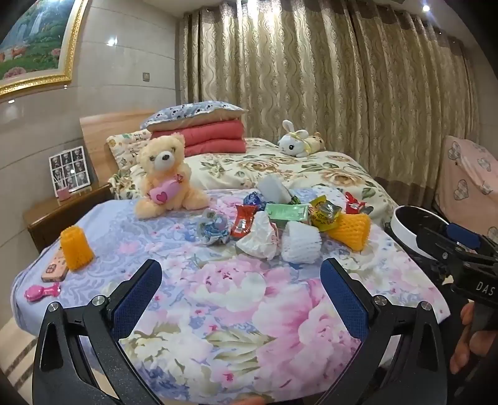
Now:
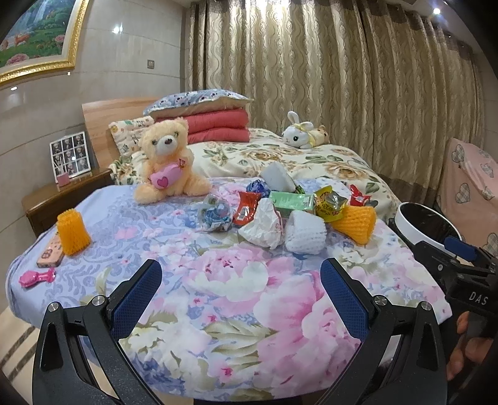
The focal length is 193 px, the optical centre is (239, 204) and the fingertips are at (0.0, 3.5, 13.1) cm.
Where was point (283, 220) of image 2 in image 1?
[279, 231]
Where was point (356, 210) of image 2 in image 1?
[350, 218]
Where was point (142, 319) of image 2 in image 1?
[147, 330]
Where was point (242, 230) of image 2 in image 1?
[240, 243]
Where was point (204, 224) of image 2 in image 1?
[203, 238]
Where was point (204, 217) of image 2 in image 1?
[203, 231]
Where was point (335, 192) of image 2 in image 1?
[329, 201]
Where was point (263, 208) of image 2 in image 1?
[259, 222]
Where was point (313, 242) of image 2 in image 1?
[309, 251]
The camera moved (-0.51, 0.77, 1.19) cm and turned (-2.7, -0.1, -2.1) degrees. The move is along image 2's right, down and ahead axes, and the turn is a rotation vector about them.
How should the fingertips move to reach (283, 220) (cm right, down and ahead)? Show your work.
Same point in image 1: (279, 231)
Lens distortion: small
Without the rotation = (279, 231) rotated by (2.7, 0.1, 2.1) degrees = (278, 223)
Parallax in x = 278 − 283 = -5 px, too small to triangulate
Estimated depth ≈ 32.3 cm
Right of the camera ≈ 7.6 cm
Down from the camera ≈ 2.7 cm
Offset = (right, down, depth) − fingertips = (7.6, 2.7, 32.3) − (0.0, 3.5, 13.1) = (7.6, -0.8, 19.2) cm
Between the fingers? no
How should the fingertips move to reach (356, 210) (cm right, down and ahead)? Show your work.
Same point in image 1: (350, 218)
Lens distortion: too large to triangulate
Estimated depth ≈ 28.3 cm
Right of the camera ≈ 19.8 cm
Down from the camera ≈ 0.9 cm
Offset = (right, down, depth) − fingertips = (19.8, 0.9, 28.3) − (0.0, 3.5, 13.1) = (19.8, -2.6, 15.2) cm
Between the fingers? no
